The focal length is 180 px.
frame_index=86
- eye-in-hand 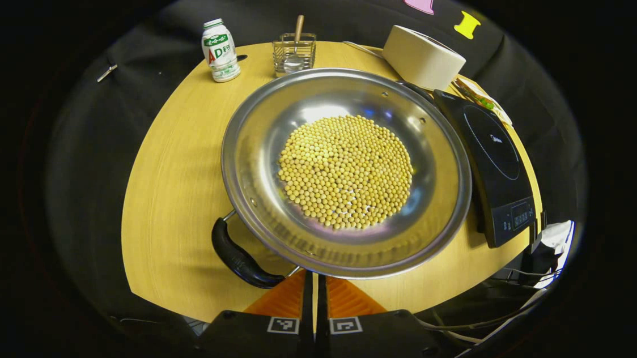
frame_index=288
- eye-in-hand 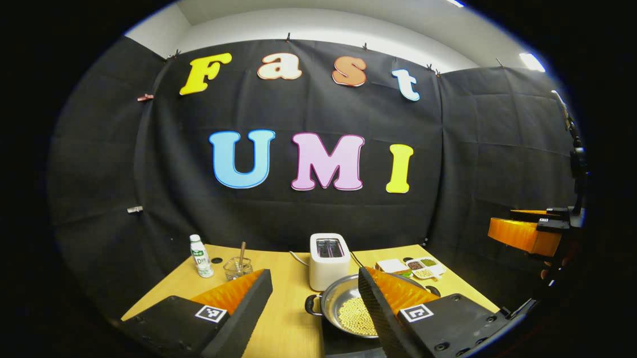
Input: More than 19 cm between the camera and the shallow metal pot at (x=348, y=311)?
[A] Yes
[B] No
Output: A
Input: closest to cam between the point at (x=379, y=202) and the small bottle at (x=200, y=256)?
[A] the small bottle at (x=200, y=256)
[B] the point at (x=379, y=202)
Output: A
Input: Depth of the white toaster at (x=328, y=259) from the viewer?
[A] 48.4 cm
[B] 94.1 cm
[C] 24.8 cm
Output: A
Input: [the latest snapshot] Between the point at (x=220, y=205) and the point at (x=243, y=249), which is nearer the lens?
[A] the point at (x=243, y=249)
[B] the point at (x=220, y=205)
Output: A
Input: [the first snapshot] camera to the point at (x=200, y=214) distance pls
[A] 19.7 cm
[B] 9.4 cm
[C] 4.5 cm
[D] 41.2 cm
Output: A
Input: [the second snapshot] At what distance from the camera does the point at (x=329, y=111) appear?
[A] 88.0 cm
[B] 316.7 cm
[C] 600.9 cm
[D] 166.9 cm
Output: A
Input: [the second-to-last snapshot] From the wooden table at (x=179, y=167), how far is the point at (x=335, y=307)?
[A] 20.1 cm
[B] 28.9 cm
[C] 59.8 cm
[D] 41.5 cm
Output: B
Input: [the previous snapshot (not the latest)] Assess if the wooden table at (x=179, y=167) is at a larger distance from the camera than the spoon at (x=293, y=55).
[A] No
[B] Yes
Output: A
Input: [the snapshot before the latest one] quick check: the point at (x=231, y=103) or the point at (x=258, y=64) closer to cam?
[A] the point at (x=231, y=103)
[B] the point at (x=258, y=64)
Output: A
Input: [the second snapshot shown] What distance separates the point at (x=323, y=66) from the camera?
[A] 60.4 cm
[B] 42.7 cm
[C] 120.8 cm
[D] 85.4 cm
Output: D
